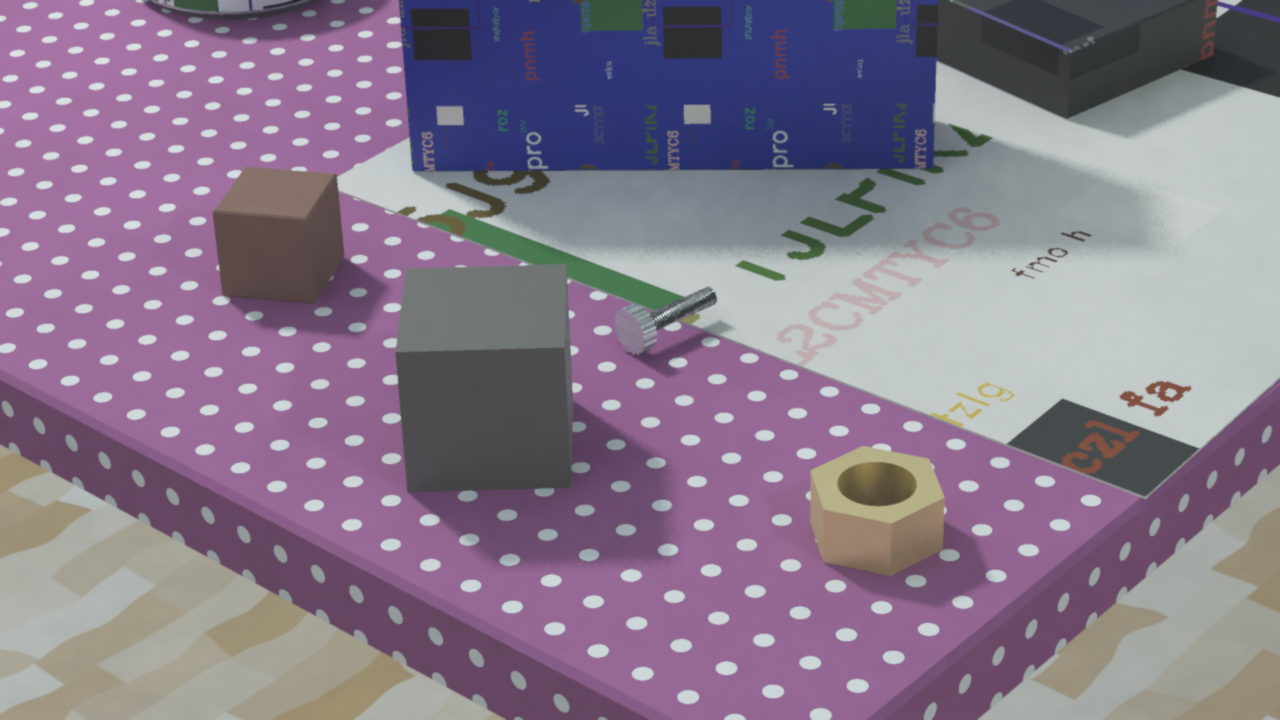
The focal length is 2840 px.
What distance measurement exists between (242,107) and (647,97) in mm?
155

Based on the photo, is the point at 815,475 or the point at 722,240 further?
the point at 722,240

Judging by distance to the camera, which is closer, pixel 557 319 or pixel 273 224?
pixel 557 319

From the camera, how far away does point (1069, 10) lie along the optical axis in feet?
3.196

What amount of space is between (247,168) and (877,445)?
0.224m

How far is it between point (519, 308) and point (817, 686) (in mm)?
142

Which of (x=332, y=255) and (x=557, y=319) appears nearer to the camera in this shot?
(x=557, y=319)

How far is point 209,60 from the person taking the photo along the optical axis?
1.021m

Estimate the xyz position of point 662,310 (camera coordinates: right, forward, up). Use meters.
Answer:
(0.007, 0.841, 0.015)

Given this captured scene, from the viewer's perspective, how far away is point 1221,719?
79.07 inches

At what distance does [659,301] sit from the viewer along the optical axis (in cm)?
86.5

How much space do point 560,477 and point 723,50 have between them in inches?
7.64

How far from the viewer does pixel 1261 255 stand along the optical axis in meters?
0.878

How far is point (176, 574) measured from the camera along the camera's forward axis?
219.4cm

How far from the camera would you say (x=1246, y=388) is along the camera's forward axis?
2.668ft

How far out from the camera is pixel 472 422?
0.769 metres

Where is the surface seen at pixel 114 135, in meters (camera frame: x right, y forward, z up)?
(-0.180, 0.972, 0.077)

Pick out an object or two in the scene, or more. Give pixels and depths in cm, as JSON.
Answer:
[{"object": "nut", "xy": [876, 510], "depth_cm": 73.7}]
